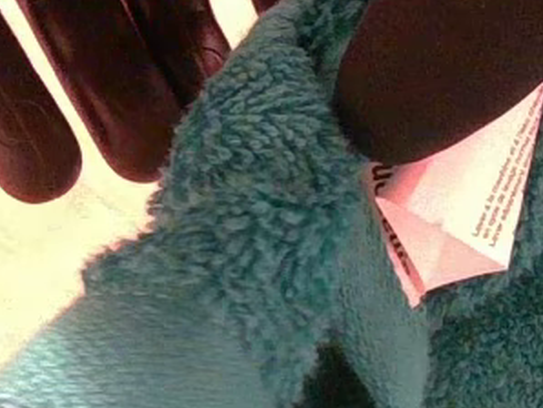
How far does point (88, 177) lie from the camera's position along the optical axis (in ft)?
2.041

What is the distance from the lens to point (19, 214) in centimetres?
61.1

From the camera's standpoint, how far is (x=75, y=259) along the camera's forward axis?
630mm

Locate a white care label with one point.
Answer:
(471, 210)

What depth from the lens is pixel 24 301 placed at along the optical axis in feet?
2.046

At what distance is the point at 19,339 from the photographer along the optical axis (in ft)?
2.064
